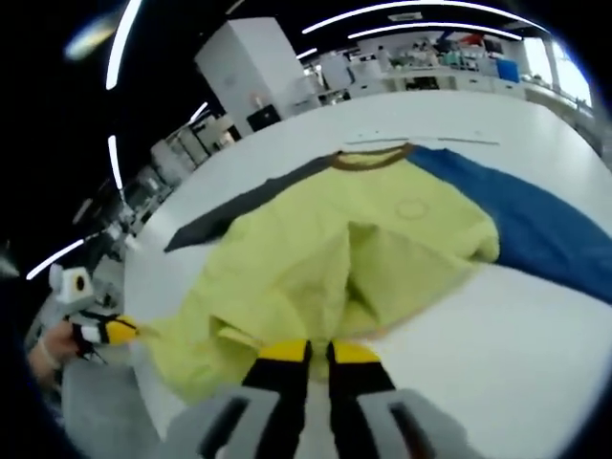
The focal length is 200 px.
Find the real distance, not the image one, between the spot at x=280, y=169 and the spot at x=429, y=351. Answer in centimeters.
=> 41.1
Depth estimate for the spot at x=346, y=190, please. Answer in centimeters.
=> 24.4
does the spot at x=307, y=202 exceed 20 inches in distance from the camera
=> No.
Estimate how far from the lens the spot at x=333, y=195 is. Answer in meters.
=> 0.248
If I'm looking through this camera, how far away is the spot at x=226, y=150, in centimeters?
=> 124.2
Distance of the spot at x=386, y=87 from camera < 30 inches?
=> No.
